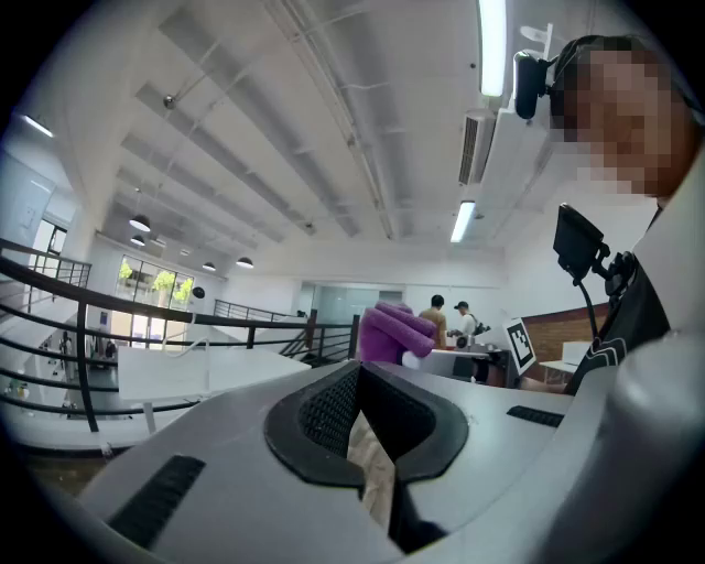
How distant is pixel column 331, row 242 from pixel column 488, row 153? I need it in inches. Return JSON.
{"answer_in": 188}
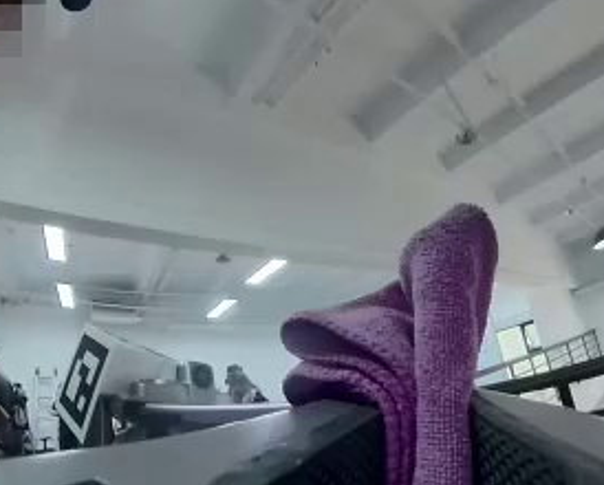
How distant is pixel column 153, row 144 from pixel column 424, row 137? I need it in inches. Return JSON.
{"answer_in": 117}
